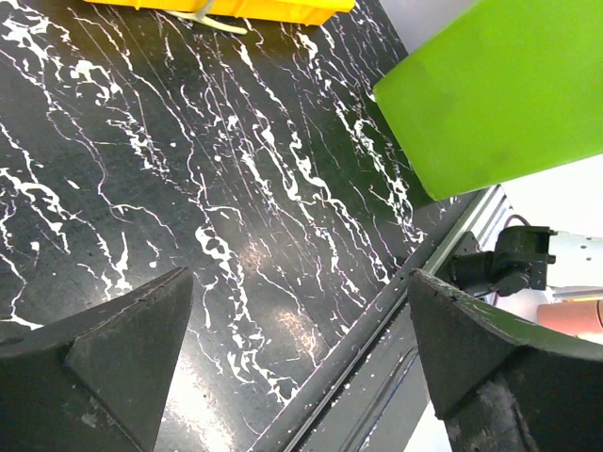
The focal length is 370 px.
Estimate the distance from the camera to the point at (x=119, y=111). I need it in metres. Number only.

0.351

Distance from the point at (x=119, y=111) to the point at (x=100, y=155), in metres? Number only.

0.051

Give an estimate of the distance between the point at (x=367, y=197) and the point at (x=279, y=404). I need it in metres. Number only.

0.302

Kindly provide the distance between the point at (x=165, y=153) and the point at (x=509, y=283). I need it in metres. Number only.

0.478

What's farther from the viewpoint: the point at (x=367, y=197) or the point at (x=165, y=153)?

point at (x=367, y=197)

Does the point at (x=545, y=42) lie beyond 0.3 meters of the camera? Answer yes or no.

yes

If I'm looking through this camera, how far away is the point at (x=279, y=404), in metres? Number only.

0.375

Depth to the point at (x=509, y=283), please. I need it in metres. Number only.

0.514

